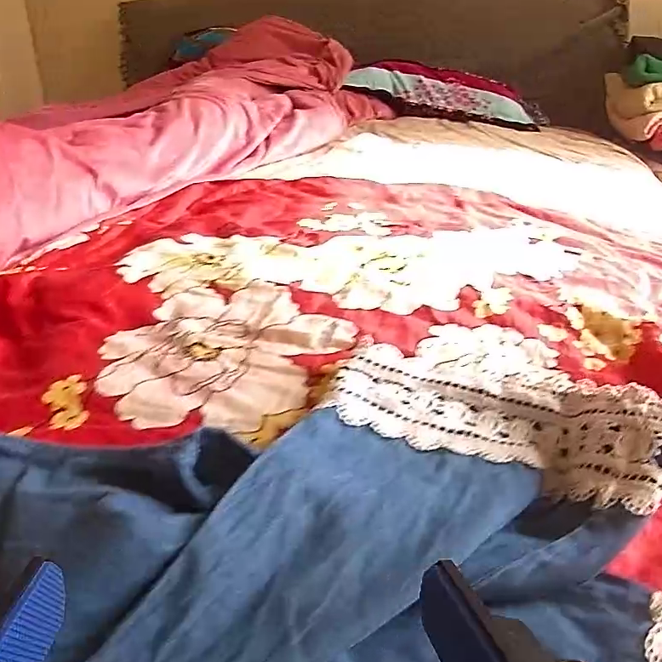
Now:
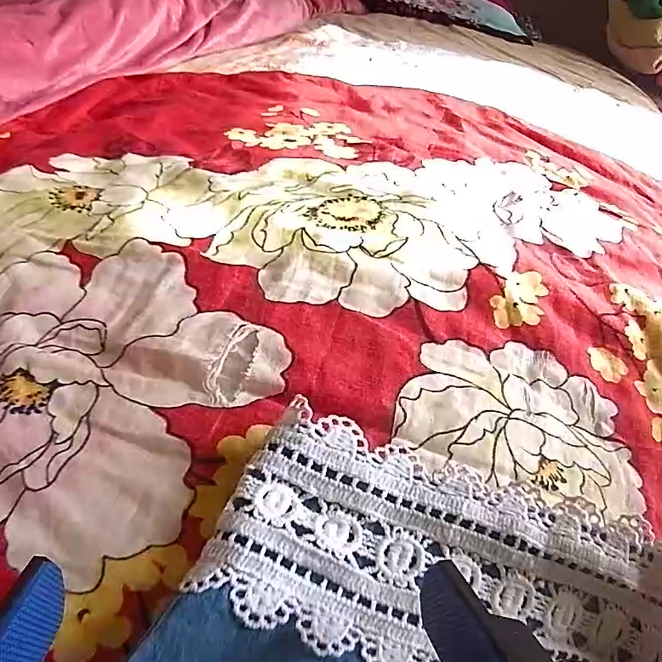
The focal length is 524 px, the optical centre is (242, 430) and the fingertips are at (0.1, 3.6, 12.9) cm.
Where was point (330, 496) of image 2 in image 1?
[383, 377]
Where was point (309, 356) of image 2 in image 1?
[367, 330]
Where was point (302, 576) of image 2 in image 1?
[374, 406]
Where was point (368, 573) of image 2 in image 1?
[406, 407]
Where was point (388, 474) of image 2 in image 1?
[413, 368]
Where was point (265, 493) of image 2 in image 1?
[350, 375]
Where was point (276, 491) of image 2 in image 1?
[357, 375]
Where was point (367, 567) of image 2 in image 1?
[405, 405]
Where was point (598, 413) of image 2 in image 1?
[545, 356]
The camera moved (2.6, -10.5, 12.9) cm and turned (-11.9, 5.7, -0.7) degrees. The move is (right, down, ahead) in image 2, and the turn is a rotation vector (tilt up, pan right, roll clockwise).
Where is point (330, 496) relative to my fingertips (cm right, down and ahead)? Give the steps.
Same point in image 1: (383, 377)
Lens distortion: small
Without the rotation = (383, 377) rotated by (11.9, -5.7, 0.7) degrees = (334, 267)
Disparity in y = 267 - 496 = -229 px
Pixels from centre = 267 - 430 = -163 px
Depth = (focal length · move down - pixels from centre · move ahead) / disparity = (524 · (-10.5) - (-163) · 12.9) / (-229) = (-5502 - (-2102.7)) / (-229) = -3399.3 / (-229) = 14.8 cm
Right of the camera = (x - centre x) · depth / focal length = (330 - 242) · 14.8 / 524 = 2.5 cm
Down from the camera = (y - centre y) · depth / focal length = (496 - 430) · 14.8 / 524 = 1.9 cm
Offset = (right, down, depth) - fingertips = (2.5, 1.9, 14.8) - (0.1, 3.6, 12.9) = (2.4, -1.7, 1.9) cm
If I closed now, would that point be between the fingertips? no
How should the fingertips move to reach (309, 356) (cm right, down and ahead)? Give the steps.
Same point in image 1: (367, 330)
Lens distortion: small
Without the rotation = (367, 330) rotated by (11.9, -5.7, 0.7) degrees = (321, 215)
Disparity in y = 215 - 356 = -141 px
Pixels from centre = 215 - 430 = -215 px
Depth = (focal length · move down - pixels from centre · move ahead) / disparity = (524 · (-10.5) - (-215) · 12.9) / (-141) = (-5502 - (-2773.5)) / (-141) = -2728.5 / (-141) = 19.4 cm
Right of the camera = (x - centre x) · depth / focal length = (309 - 242) · 19.4 / 524 = 2.5 cm
Down from the camera = (y - centre y) · depth / focal length = (356 - 430) · 19.4 / 524 = -2.7 cm
Offset = (right, down, depth) - fingertips = (2.5, -2.7, 19.4) - (0.1, 3.6, 12.9) = (2.4, -6.3, 6.5) cm
If I closed now, would that point be between the fingertips? no
